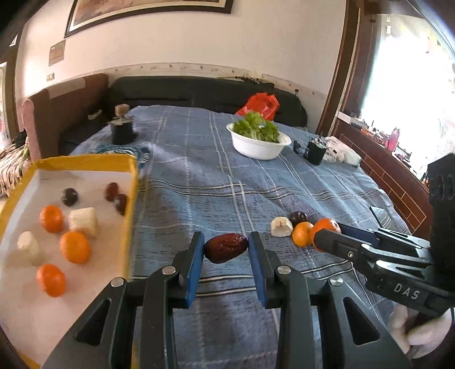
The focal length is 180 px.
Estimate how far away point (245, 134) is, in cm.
36.6
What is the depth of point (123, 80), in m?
1.16
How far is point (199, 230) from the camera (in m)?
0.20
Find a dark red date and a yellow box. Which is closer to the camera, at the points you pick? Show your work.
Dark red date: pixel (226, 247), depth: about 10.8 cm
Yellow box: pixel (129, 199), depth: about 17.8 cm
Depths: 10.8 < 17.8
Closer: dark red date
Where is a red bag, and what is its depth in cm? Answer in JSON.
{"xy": [260, 105], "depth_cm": 101.2}
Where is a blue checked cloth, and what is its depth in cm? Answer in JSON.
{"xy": [199, 175], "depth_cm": 29.4}
